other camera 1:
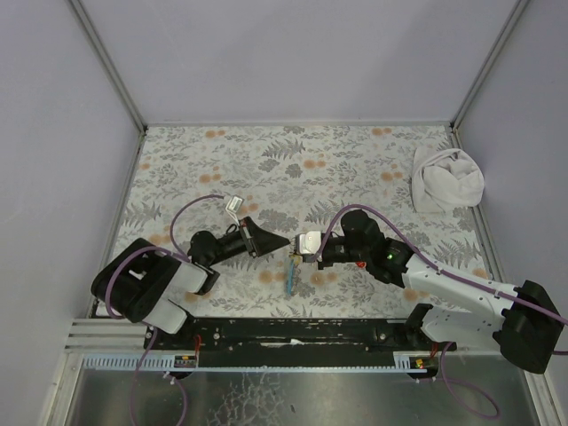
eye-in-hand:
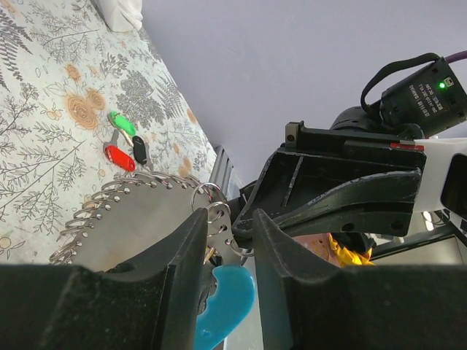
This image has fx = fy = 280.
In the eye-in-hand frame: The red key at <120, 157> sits 25 centimeters from the gripper's fingertips.
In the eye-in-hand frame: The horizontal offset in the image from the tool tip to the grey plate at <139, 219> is 6 centimeters to the left.
